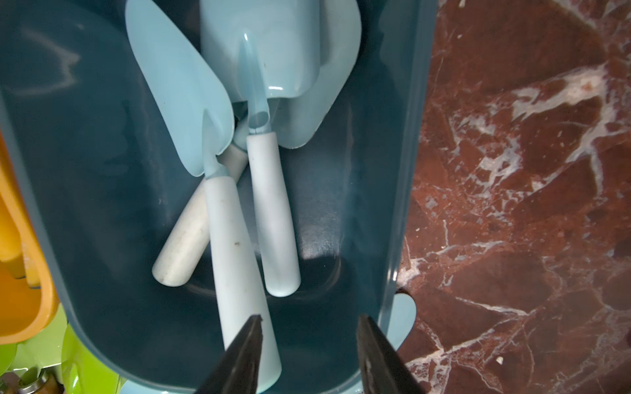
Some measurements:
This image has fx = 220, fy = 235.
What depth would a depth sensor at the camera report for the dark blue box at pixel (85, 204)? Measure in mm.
121 mm

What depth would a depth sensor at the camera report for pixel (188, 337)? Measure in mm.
148 mm

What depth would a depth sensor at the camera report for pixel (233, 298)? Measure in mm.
111 mm

